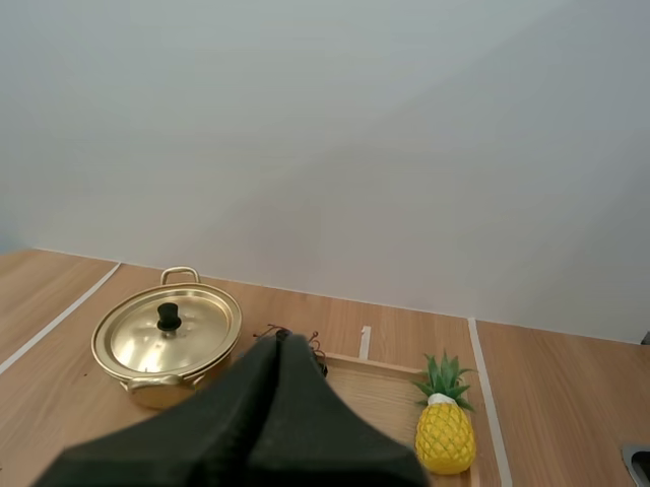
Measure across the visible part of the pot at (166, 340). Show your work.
True size ≈ 16.5 cm
Opposite edges: (118, 380), (224, 293)
Apparent size = sqrt((224 - 118)^2 + (380 - 293)^2) = 137 px
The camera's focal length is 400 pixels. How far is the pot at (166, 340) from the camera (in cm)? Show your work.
Depth = focal length * true size / apparent size = 400 * 16.5 / 137 = 48.2 cm
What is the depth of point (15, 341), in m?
0.53
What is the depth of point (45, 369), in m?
0.49
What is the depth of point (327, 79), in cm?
48.8
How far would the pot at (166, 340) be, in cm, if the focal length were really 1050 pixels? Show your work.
Depth = focal length * true size / apparent size = 1050 * 16.5 / 137 = 126.5 cm
